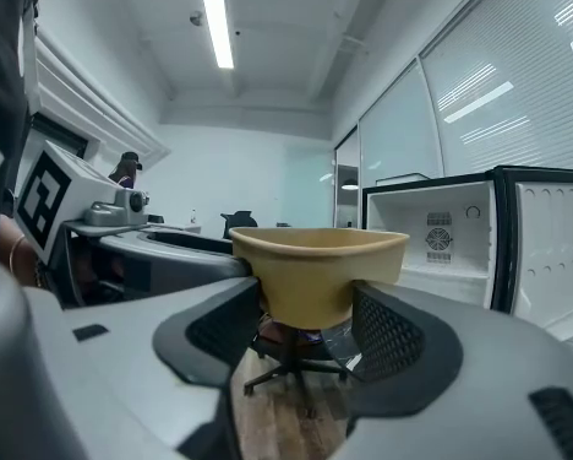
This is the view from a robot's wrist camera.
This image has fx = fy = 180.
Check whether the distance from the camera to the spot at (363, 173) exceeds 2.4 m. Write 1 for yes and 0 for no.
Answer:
0
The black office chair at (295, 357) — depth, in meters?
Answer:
Roughly 0.85 m from the viewpoint.
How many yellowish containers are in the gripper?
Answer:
Just one
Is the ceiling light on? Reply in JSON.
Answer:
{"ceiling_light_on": true}
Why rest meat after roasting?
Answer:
Resting lets the juices settle back through the meat, so less runs out when it's cut.
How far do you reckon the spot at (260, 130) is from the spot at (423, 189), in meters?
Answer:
Close to 2.90 m.
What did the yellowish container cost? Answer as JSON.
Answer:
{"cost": null, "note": "can't tell from the photo"}
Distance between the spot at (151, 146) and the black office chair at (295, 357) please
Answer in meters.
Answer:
Somewhere around 3.18 m.
